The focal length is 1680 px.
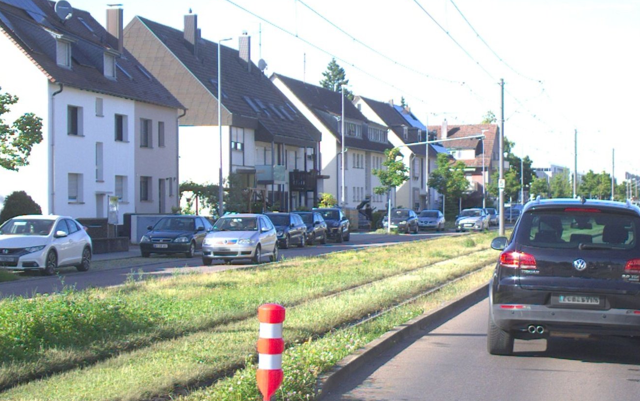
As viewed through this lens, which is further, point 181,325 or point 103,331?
point 181,325

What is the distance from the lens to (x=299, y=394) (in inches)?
488

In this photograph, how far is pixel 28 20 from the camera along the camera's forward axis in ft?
233

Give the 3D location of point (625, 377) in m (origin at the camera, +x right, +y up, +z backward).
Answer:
(2.91, -1.67, -15.99)

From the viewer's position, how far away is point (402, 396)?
13670mm

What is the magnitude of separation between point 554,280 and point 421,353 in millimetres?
1997

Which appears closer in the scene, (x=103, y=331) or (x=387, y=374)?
(x=387, y=374)

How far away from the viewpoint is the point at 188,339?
18693 mm

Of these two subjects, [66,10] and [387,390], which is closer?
[387,390]

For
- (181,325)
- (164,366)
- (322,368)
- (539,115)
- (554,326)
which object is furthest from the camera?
(539,115)

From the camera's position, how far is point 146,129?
79.6m

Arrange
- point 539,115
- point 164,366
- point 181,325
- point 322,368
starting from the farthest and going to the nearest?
point 539,115, point 181,325, point 164,366, point 322,368

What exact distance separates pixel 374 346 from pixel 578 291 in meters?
2.21

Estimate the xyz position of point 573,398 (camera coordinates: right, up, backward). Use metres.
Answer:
(2.12, -1.64, -14.01)

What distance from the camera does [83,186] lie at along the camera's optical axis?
7159 centimetres

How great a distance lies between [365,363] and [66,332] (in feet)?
10.2

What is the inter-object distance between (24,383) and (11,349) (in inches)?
35.8

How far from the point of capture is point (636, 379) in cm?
1586

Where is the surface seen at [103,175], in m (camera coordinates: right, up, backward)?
(-9.48, 1.09, -73.38)

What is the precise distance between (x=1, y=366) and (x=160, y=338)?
383 cm

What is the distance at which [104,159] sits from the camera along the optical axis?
2895 inches

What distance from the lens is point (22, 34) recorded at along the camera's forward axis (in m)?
68.6

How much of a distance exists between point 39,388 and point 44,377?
1004 mm
